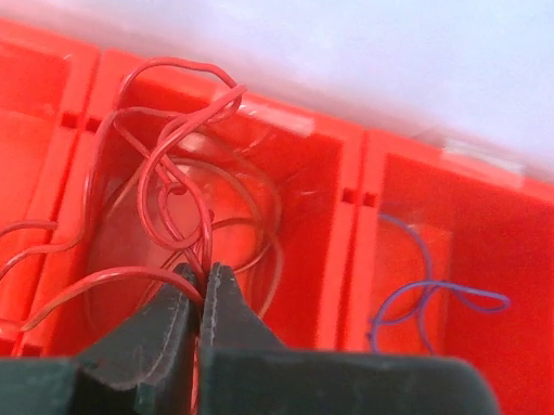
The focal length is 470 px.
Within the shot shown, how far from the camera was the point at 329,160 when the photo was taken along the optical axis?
0.225 m

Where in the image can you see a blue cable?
(424, 287)

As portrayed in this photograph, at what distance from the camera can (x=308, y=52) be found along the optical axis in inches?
7.62

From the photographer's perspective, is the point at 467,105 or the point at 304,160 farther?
the point at 304,160

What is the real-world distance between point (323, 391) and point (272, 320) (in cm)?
21.3

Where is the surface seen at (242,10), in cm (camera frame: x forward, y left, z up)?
(17.6, 1.3, 7.4)

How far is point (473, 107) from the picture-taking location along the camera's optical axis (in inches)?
8.37

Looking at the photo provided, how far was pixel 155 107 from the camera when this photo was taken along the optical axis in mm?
199

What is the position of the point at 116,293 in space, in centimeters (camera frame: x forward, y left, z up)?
(22.9, 8.2, -4.4)

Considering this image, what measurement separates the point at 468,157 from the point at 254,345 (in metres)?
0.188

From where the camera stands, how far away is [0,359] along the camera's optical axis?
0.031 metres

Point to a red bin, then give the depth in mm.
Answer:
[324,168], 226 mm

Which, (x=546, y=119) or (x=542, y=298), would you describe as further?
(x=542, y=298)

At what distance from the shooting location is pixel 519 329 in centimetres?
25.5

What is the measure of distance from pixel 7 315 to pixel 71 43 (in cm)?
10.9

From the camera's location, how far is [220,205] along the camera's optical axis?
0.869 feet

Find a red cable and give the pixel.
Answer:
(167, 168)

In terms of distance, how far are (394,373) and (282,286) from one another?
0.680 ft

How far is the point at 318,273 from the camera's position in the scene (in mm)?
205

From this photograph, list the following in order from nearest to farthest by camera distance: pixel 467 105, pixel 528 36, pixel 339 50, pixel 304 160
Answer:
pixel 528 36 < pixel 339 50 < pixel 467 105 < pixel 304 160
